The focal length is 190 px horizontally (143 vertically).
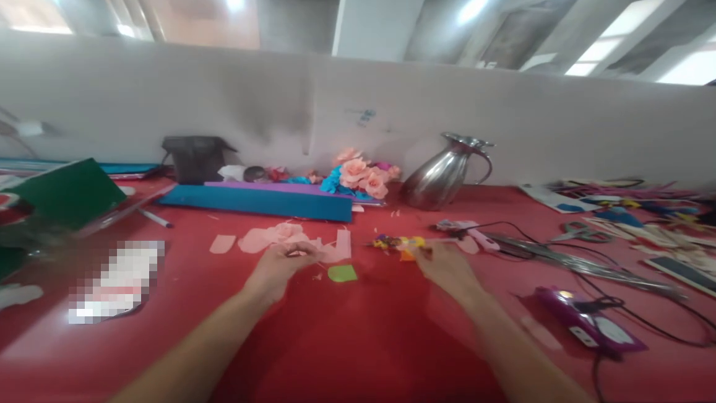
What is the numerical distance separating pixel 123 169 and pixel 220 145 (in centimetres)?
30.1

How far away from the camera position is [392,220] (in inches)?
21.70

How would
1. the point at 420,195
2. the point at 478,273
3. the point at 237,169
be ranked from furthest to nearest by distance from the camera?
the point at 420,195, the point at 237,169, the point at 478,273

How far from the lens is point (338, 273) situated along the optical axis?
14.25 inches

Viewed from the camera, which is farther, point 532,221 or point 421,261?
point 532,221

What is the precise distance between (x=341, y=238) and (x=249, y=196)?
0.879 feet

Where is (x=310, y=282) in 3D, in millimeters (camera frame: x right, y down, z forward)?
(-83, 188, 332)

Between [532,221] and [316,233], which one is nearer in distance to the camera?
[316,233]

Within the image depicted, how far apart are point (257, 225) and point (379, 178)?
336 mm

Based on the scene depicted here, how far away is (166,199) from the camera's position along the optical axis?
0.397 m

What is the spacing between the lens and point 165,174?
0.489 m

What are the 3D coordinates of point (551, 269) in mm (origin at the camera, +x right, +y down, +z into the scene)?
(394, 190, 518)

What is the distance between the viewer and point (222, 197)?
16.97 inches

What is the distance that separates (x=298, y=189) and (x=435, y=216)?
402 mm

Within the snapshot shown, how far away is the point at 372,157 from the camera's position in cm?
63.3

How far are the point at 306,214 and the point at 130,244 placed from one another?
0.352m

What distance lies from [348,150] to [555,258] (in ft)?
1.921

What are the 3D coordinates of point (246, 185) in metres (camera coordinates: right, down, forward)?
(-0.326, -0.063, 0.517)

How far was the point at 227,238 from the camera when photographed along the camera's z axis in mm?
363

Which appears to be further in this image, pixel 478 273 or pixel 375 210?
pixel 375 210

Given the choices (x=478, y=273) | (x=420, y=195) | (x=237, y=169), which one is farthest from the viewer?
(x=420, y=195)

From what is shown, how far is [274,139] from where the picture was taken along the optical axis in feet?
1.726

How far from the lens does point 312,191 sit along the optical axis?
55.2 cm
